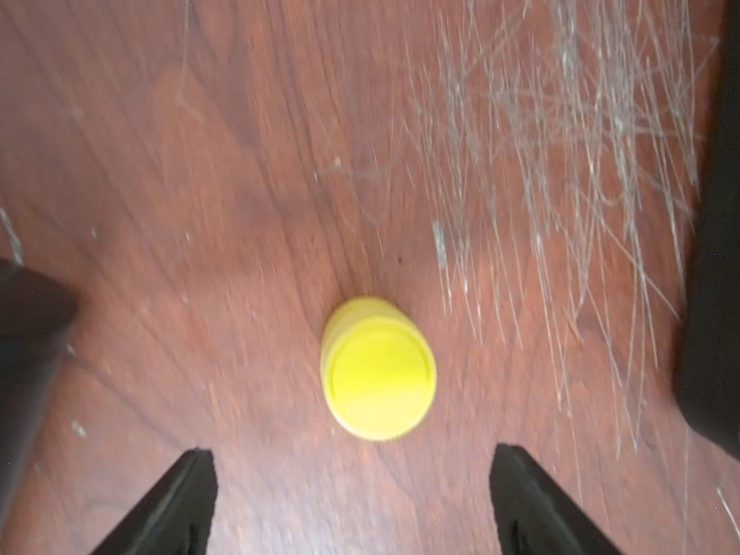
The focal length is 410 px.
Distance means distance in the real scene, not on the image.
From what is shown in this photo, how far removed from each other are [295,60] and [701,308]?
170mm

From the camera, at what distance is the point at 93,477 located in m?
0.15

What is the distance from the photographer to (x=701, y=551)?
0.18 metres

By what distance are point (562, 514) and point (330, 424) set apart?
9.1 cm

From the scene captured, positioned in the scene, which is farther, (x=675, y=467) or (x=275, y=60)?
(x=675, y=467)

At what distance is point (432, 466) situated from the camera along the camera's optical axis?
16.1 cm

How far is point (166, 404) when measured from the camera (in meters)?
0.15

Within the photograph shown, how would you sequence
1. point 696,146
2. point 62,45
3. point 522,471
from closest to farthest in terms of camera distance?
point 522,471 → point 62,45 → point 696,146

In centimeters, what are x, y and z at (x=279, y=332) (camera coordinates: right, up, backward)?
(-3.3, -1.8, -14.9)

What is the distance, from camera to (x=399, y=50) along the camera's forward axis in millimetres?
145

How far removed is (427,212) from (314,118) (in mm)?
52

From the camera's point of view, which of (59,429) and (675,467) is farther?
(675,467)

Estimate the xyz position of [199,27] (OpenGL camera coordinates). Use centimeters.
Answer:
(-6.0, 8.2, -13.6)

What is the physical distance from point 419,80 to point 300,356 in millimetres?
104

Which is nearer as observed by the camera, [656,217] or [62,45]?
[62,45]

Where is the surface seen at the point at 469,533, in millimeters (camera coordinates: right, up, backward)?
(37, -90, -165)

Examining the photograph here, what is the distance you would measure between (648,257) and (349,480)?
139 mm

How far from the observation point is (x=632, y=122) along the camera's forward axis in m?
0.16

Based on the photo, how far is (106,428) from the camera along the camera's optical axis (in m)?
0.14

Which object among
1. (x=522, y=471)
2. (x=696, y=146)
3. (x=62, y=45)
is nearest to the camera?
(x=522, y=471)

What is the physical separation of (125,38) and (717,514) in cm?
28.2

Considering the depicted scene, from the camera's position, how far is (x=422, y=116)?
0.15 m

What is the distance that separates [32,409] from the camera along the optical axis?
0.395 ft
